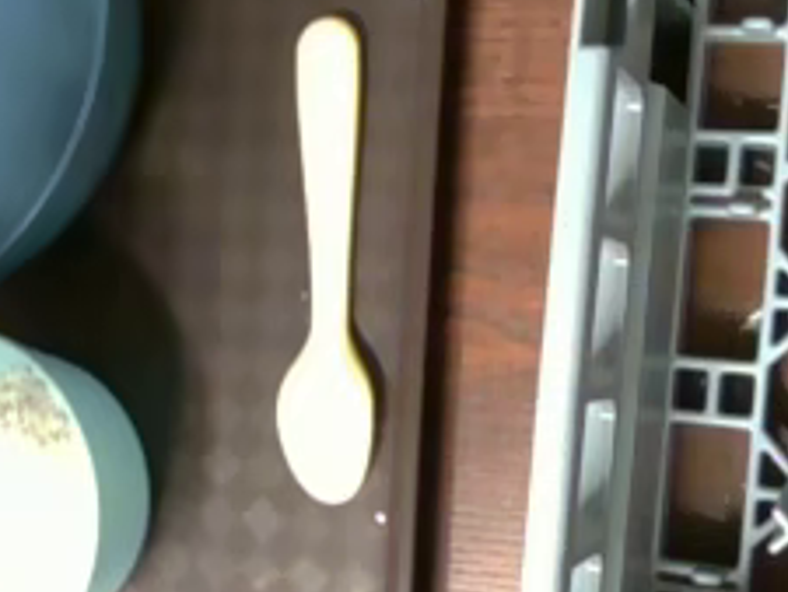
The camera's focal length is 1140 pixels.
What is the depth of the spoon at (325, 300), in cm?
37.8
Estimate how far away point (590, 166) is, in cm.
25.8
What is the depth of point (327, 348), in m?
0.377
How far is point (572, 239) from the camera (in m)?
0.258
